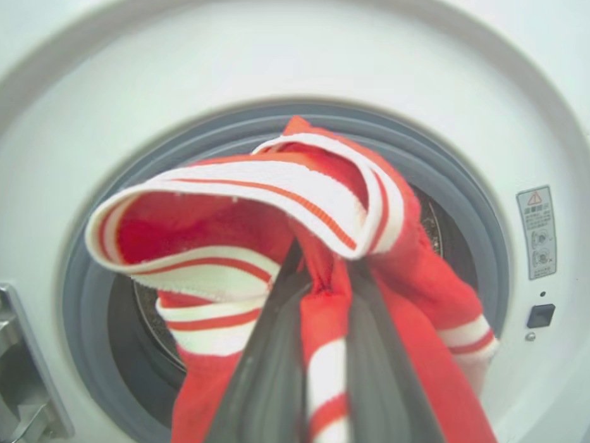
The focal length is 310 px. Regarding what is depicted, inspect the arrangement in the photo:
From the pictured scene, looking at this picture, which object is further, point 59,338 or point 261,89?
point 59,338

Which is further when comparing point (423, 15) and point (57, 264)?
point (57, 264)

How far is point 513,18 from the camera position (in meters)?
0.152

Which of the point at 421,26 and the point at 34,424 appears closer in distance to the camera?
the point at 421,26

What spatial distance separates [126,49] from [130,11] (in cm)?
1.9

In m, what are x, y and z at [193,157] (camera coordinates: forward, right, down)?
(0.192, -0.060, -0.038)

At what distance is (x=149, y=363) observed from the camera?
1.012 ft

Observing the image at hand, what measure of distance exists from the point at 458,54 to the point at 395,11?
4.5cm

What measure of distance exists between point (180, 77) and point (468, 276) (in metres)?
0.246

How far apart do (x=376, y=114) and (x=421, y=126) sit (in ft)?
0.099

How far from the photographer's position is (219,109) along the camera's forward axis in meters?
0.183

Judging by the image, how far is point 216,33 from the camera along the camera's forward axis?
0.166m

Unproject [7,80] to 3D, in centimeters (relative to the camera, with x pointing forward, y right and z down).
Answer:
(16.4, -14.4, -7.1)

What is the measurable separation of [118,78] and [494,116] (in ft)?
0.731

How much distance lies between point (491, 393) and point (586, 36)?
12.10 inches

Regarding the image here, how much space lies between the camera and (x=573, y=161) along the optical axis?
7.58 inches

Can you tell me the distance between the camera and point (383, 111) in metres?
0.185

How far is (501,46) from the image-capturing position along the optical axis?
6.30 inches

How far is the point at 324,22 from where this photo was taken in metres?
0.164

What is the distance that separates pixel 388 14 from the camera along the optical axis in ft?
0.525

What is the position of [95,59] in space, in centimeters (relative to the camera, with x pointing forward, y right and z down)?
(17.0, -10.4, -8.5)
